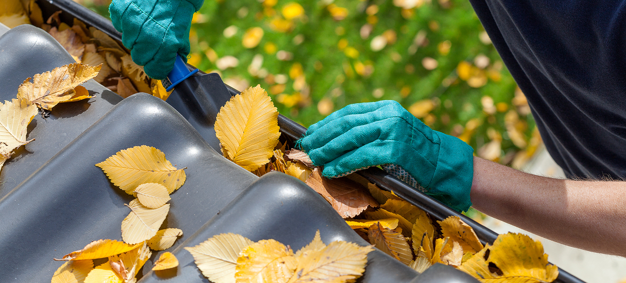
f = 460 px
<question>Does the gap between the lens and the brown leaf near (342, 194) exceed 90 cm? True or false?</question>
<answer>False</answer>
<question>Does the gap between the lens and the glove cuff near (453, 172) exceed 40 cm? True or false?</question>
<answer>True</answer>
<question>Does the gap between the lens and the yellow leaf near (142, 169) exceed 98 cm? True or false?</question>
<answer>False</answer>
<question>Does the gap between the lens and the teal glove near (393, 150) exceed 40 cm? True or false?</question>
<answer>True</answer>
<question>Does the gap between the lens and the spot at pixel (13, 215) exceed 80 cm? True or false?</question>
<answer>False</answer>
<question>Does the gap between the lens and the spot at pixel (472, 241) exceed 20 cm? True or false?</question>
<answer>True</answer>
